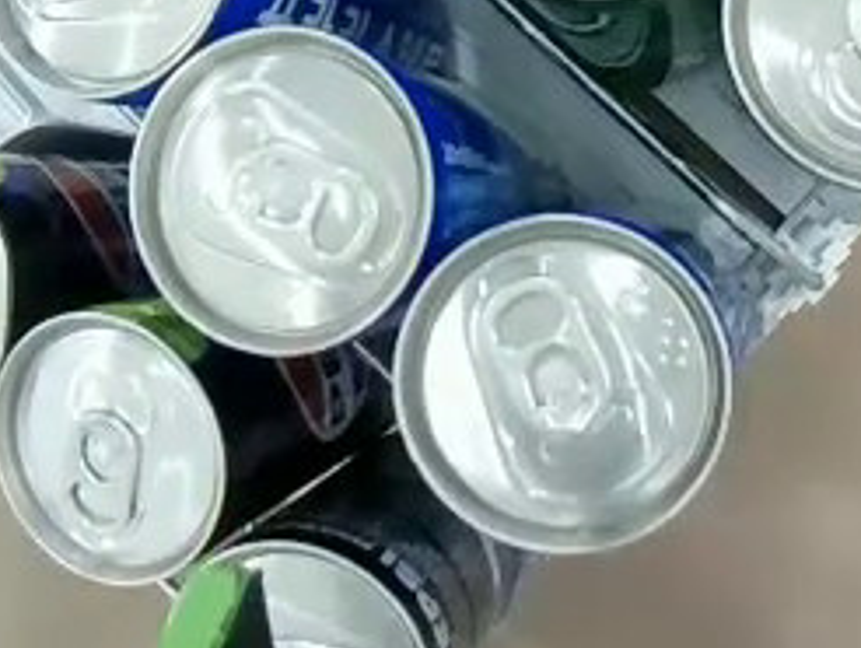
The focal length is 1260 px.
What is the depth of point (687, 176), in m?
0.32
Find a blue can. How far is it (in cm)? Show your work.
Pixel: (306, 173)
Edges: (221, 41), (407, 300)
Size in the image = √((407 − 221)² + (300 − 41)²) = 319 px
Physical size ≈ 5.1 cm
Distance = focal length × physical size ÷ size in the image = 1260 × 5.1 ÷ 319 = 20.1 cm
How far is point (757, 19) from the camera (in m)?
0.18
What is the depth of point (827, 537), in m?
0.33
